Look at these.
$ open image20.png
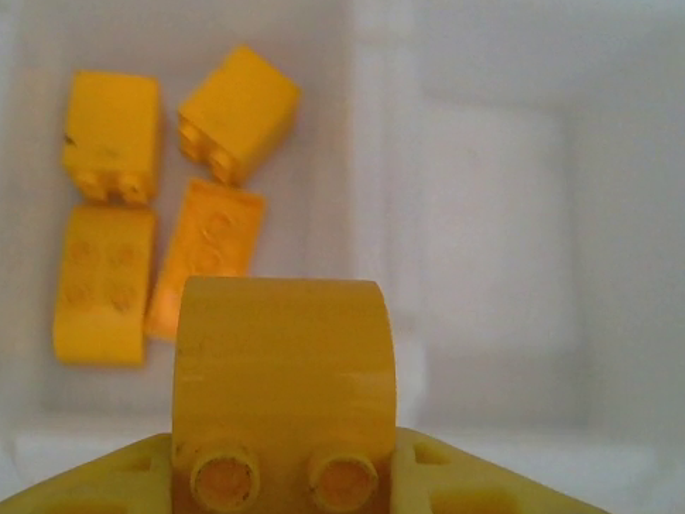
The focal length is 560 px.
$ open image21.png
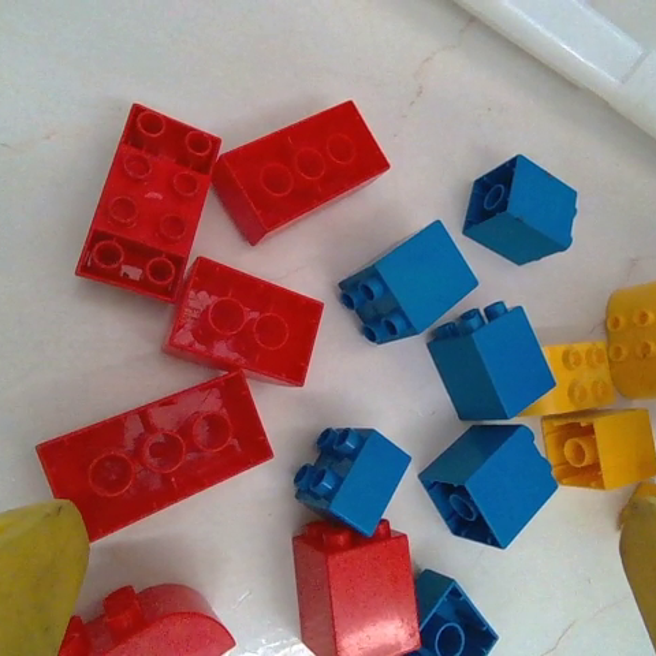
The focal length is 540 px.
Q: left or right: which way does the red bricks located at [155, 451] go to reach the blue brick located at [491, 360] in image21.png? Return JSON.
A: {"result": "right"}
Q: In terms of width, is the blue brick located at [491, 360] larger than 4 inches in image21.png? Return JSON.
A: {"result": false}
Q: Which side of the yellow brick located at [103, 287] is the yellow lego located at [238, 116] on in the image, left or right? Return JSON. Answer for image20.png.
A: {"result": "right"}
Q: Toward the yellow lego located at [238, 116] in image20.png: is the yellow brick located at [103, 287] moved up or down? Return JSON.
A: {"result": "up"}
